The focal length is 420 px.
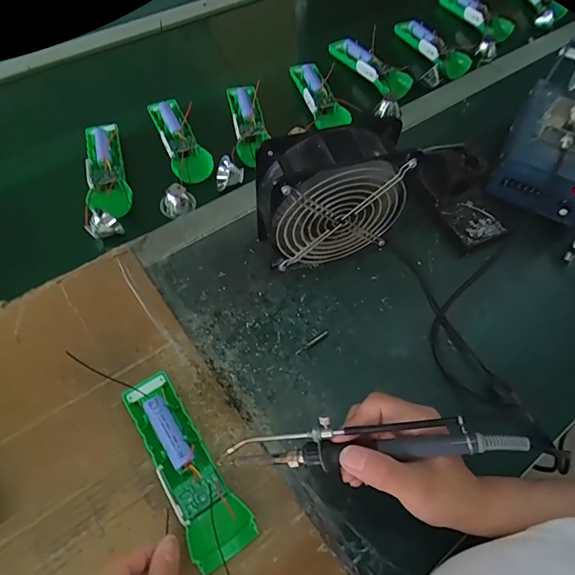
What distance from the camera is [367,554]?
0.34m

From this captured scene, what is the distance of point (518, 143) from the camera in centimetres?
42.2

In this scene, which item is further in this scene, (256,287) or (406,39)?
(406,39)

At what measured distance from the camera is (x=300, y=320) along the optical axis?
44.2cm

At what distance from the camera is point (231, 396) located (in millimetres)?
398

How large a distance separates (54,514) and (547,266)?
535mm

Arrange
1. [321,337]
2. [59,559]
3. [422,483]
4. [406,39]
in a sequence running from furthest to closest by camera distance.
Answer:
[406,39], [321,337], [59,559], [422,483]

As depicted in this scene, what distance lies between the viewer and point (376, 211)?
1.326ft

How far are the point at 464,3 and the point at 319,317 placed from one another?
0.46 meters

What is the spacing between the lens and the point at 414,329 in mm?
441

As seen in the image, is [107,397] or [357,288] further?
[357,288]

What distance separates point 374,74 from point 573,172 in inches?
10.46

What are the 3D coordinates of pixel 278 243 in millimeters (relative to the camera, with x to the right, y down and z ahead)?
(-8, -44, 412)

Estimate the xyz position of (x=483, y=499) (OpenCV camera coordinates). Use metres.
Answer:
(0.135, 0.146, 0.290)

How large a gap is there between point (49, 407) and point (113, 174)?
26.1cm

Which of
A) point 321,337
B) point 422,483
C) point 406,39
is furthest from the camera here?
point 406,39

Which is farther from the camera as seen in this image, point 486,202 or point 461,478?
point 486,202

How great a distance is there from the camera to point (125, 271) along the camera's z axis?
0.45m

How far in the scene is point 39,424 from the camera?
37.0 centimetres

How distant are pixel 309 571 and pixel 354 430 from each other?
0.14m

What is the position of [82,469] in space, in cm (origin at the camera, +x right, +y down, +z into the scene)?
(-17.3, 15.4, 35.6)

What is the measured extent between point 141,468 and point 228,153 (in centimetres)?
35.1

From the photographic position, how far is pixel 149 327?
420mm
